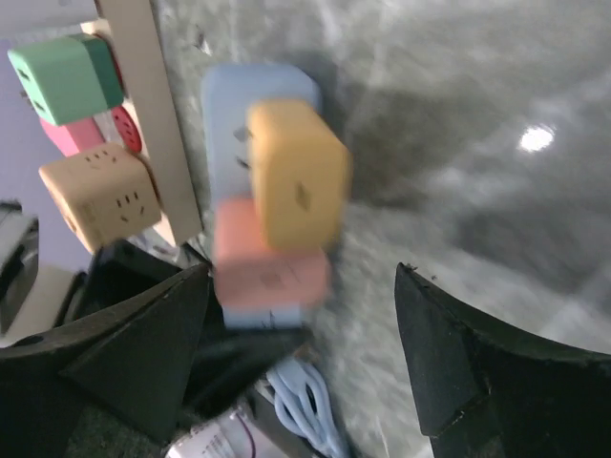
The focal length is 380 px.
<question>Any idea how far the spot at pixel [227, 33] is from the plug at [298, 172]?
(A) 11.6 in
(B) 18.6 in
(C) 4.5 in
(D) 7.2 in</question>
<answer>(C)</answer>
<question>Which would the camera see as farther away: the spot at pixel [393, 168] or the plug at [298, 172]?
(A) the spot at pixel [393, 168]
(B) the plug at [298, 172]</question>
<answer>(A)</answer>
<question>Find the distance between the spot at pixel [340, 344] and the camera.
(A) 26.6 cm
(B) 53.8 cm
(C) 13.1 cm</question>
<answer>(A)</answer>
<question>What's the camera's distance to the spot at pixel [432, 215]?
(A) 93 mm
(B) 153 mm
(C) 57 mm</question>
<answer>(B)</answer>
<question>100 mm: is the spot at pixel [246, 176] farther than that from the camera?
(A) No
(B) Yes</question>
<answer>(B)</answer>
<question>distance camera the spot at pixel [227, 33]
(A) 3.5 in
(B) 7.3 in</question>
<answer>(B)</answer>
